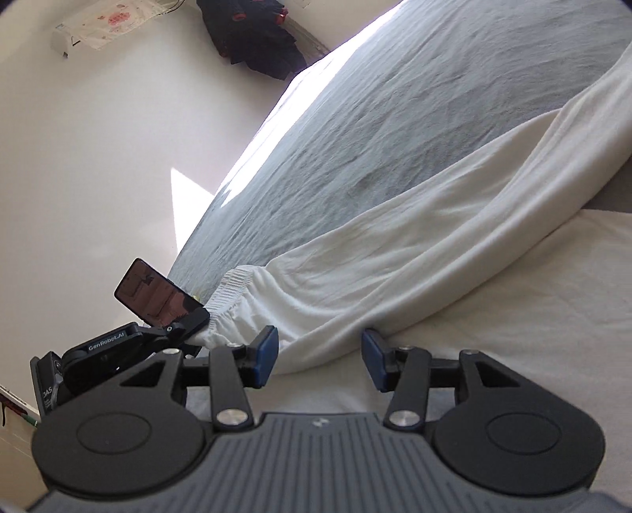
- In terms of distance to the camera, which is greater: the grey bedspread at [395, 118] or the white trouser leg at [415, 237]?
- Farther: the grey bedspread
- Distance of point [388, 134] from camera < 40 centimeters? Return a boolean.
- true
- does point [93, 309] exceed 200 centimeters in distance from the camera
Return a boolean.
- false
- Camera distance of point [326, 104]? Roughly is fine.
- 61 centimeters, roughly.
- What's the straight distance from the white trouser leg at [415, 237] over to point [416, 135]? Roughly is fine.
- Around 15 centimeters, point to point.
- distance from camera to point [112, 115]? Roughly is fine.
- Close to 135 centimeters.
